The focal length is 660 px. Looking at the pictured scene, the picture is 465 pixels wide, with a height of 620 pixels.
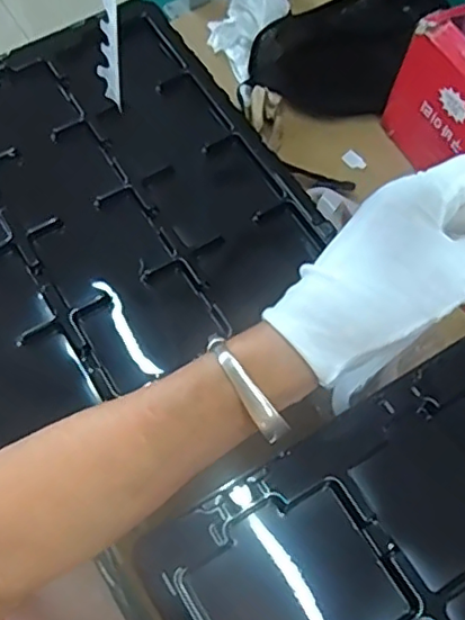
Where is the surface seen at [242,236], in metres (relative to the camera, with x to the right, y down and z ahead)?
(0.008, -0.058, 0.534)

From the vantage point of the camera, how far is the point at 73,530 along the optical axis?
1.047ft

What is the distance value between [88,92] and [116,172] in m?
0.09

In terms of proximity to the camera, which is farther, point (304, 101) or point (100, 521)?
point (304, 101)

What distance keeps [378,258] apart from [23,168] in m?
0.38

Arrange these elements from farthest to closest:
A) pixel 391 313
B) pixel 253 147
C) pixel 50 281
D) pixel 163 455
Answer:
pixel 253 147 → pixel 50 281 → pixel 163 455 → pixel 391 313

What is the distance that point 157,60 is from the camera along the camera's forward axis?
60.4 cm

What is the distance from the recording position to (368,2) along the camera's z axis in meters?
0.81

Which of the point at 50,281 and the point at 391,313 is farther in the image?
the point at 50,281

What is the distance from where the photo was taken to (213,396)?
302 millimetres

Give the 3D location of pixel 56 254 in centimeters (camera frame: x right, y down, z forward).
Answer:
(-13.9, -4.3, 52.1)

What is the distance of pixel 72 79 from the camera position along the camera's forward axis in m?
0.59

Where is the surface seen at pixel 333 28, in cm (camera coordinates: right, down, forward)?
(12.0, -33.6, 80.7)

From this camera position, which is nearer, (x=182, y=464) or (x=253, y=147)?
(x=182, y=464)

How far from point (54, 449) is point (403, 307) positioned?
17.5 cm

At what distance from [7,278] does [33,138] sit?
0.13m

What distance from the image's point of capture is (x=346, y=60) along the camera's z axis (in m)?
0.79

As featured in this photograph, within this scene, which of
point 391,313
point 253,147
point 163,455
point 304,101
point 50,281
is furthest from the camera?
point 304,101

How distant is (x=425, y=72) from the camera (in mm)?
648

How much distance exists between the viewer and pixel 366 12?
0.81 metres

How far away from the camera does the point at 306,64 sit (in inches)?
30.71

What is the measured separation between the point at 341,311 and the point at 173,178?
308mm

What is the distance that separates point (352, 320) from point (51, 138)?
15.08 inches
